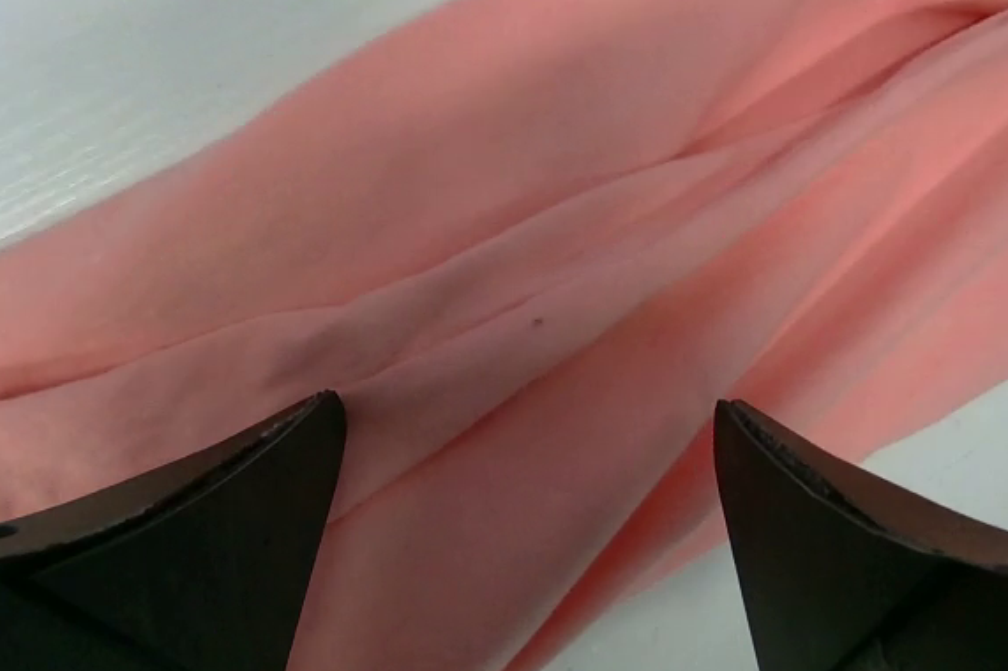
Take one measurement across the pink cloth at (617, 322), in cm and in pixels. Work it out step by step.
Physical size ≈ 13.6 cm
Opposite edges: (440, 9), (714, 493)
Size in pixels = √((714 − 440)² + (493 − 9)²) = 556 px
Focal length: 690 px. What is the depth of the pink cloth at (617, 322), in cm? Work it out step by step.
Depth = focal length × physical size ÷ size in pixels = 690 × 13.6 ÷ 556 = 16.9 cm
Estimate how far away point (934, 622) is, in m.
0.06
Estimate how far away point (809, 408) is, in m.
0.19
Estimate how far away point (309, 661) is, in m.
0.16
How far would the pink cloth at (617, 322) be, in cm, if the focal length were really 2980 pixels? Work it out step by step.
Depth = focal length × physical size ÷ size in pixels = 2980 × 13.6 ÷ 556 = 72.9 cm
